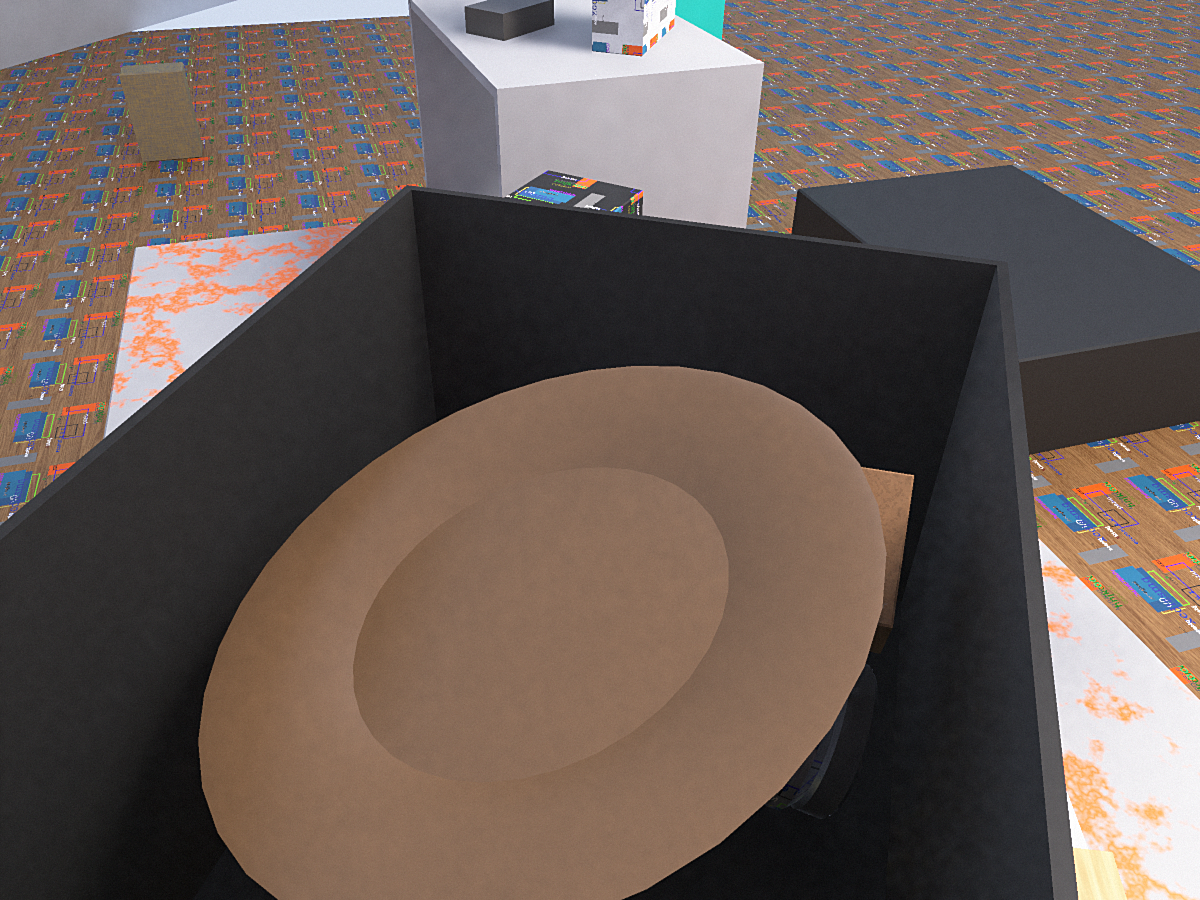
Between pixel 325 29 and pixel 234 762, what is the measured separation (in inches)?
177.13

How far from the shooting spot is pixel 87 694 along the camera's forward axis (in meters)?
0.333

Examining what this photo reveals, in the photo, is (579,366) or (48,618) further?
(579,366)

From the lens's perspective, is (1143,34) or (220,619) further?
(1143,34)

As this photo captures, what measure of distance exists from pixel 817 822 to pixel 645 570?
0.664 ft

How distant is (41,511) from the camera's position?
298 millimetres

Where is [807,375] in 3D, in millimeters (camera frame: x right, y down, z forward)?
(107, -39, 501)

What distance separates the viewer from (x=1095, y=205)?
276.0 cm

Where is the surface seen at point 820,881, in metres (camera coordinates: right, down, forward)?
(0.098, 0.192, 0.432)

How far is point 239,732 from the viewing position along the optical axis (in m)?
0.320

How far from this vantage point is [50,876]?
0.331m

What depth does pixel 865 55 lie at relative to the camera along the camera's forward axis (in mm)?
4001

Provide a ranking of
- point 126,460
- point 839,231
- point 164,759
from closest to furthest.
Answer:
point 126,460 < point 164,759 < point 839,231

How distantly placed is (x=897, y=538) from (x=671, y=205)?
0.445 m

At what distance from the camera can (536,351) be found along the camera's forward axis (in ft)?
1.772

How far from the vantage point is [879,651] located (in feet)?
1.250

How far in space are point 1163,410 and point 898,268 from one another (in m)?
1.669
